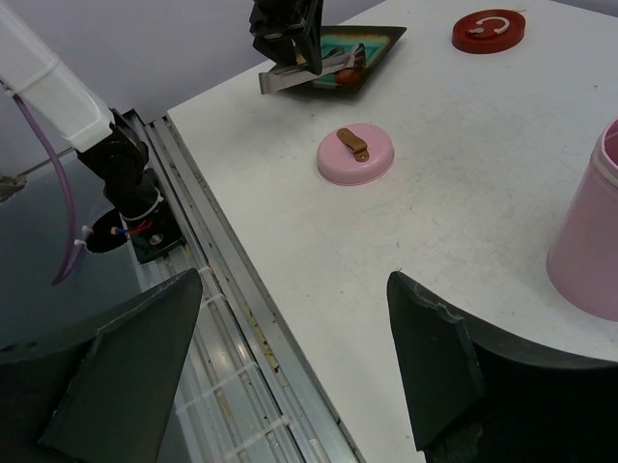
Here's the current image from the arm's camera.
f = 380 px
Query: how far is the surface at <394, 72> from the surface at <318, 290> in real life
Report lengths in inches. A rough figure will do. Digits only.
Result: 17
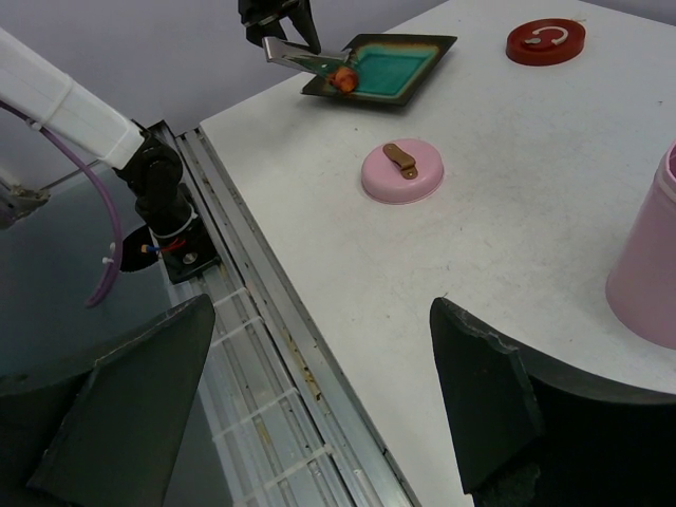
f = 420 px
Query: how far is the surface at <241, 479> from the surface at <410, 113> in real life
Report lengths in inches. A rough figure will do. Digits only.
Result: 22
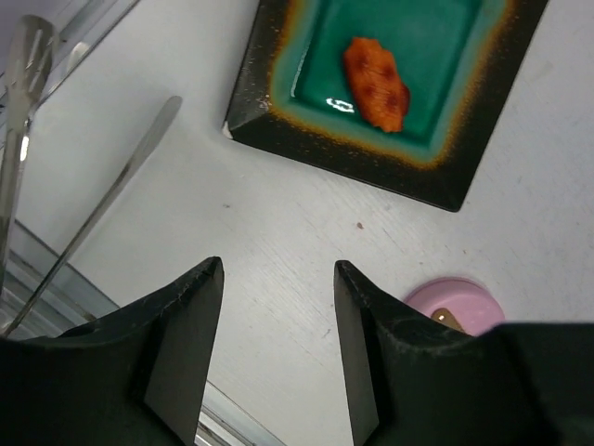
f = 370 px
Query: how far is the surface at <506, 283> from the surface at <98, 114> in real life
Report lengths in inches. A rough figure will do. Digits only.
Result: 16
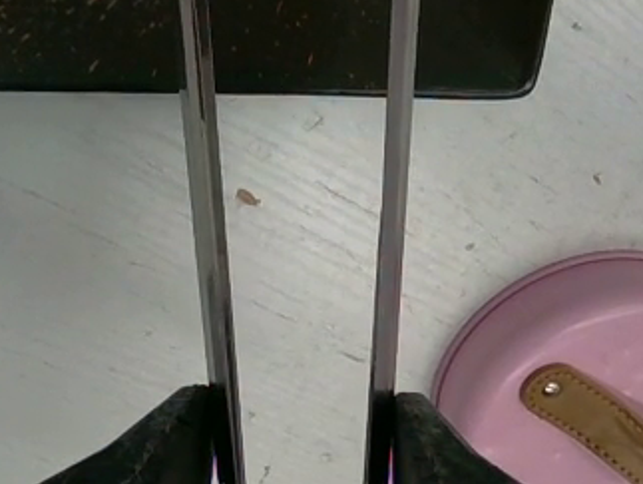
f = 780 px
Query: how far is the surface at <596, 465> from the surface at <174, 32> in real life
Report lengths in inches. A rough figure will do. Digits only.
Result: 8
